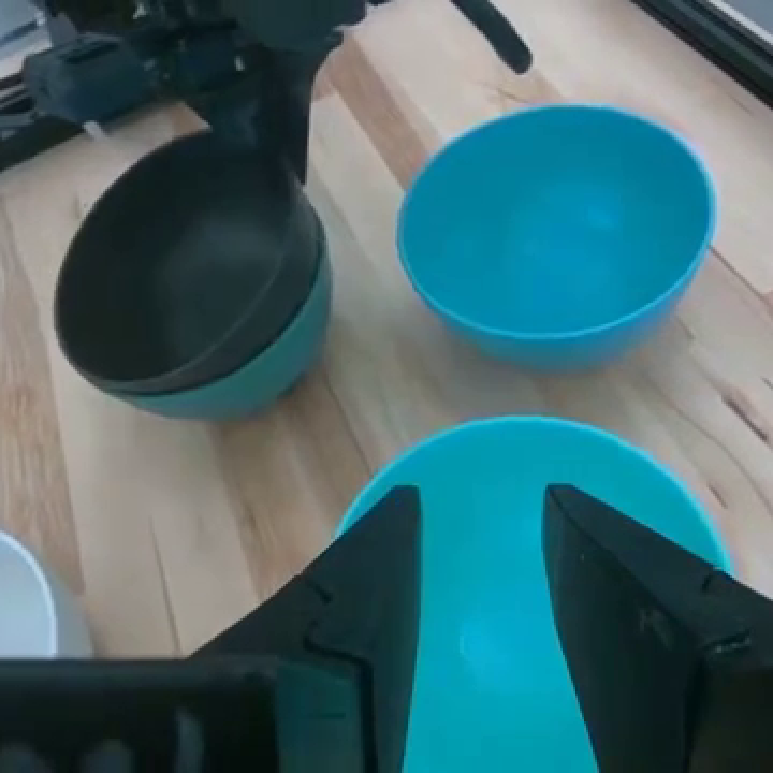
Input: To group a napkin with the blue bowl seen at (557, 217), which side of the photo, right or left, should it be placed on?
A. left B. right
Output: B.
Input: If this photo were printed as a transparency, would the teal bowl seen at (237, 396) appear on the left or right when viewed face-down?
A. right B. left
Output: A.
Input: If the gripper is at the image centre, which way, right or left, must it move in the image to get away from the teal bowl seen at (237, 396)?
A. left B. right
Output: B.
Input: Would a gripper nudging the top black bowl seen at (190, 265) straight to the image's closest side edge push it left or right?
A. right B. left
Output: B.
